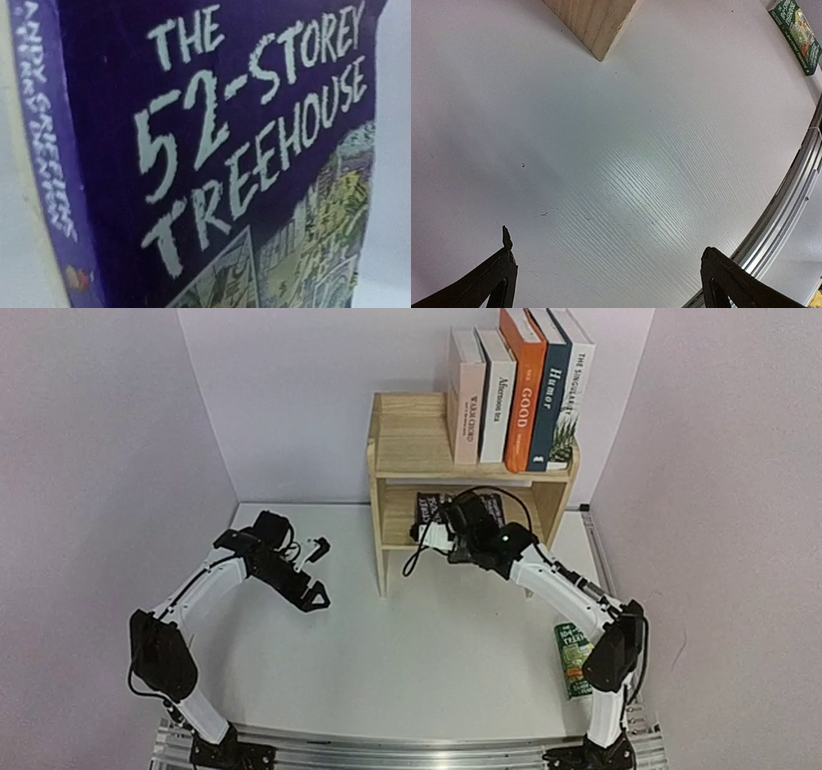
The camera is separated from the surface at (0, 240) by 11.8in.
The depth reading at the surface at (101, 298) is 3.0in.
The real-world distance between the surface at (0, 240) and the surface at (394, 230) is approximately 15.9in.
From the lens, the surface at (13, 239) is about 12.1in away.
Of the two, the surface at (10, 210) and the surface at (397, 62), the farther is the surface at (397, 62).
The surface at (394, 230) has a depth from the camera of 16.1in.
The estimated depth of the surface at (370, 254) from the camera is 17.3in.
